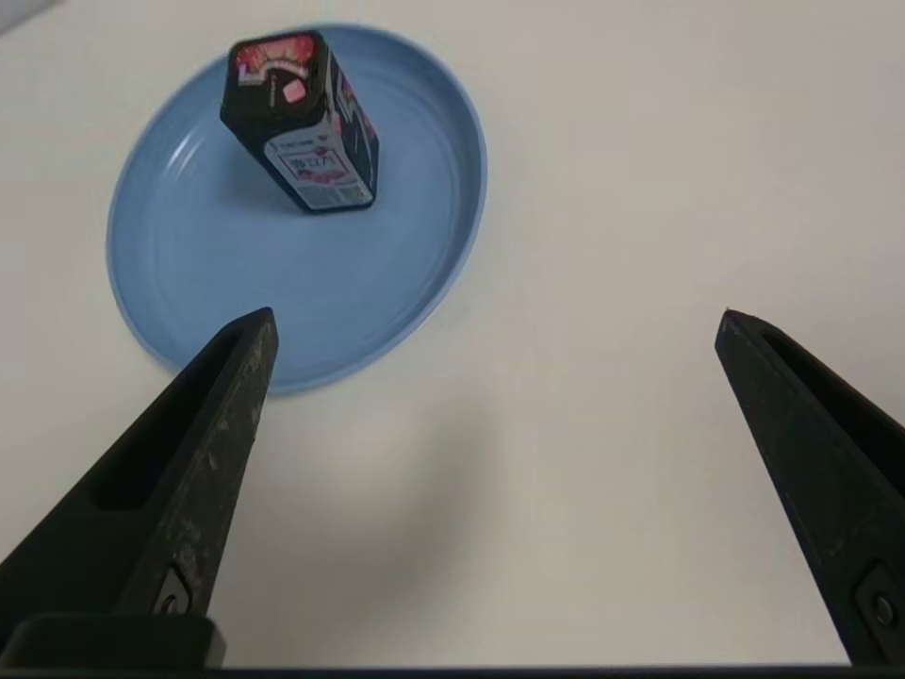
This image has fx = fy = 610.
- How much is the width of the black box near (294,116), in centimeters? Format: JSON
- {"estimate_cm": 5.2}
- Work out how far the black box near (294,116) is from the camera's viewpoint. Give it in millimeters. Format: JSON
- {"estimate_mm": 234}
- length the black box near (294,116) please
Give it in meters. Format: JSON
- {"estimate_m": 0.083}
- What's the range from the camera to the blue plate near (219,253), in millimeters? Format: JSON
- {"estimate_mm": 318}
